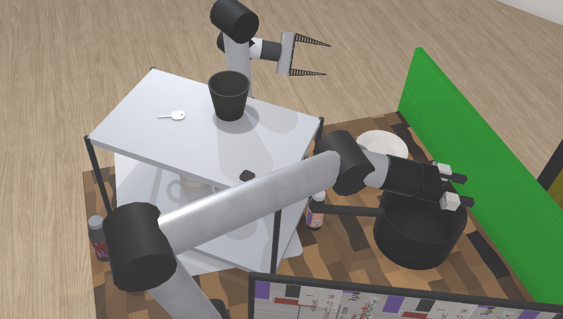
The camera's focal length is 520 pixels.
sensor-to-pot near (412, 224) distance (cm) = 130
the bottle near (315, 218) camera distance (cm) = 124
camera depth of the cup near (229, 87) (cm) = 112
